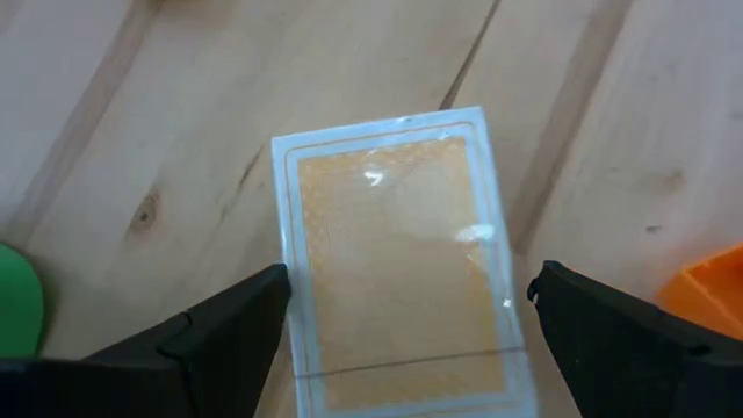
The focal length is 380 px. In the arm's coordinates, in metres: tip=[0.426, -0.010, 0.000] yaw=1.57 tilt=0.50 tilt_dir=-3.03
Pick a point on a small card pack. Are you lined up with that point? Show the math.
Small card pack: pixel (399, 261)
Where the gripper would land: (409, 277)
Offset right in the picture ≈ -0.003 m
Offset up in the picture ≈ 0.005 m
Picture right, in the arm's axes = (cos(yaw), sin(yaw)) = (cos(1.57), sin(1.57)) = (0.001, 1.000)
Picture up, in the arm's axes = (-sin(yaw), cos(yaw)) = (-1.000, 0.001)
Move = offset right × picture right + offset up × picture up = -0.003 × (0.001, 1.000) + 0.005 × (-1.000, 0.001) = (-0.005, -0.003) m
New position = tip + move = (0.426, -0.010) + (-0.005, -0.003) = (0.421, -0.013) m
Length of the move = √((-0.005)² + (-0.003)²) = 0.006 m
Lined up (within 0.02 m)? 0.006 < 0.02, so yes
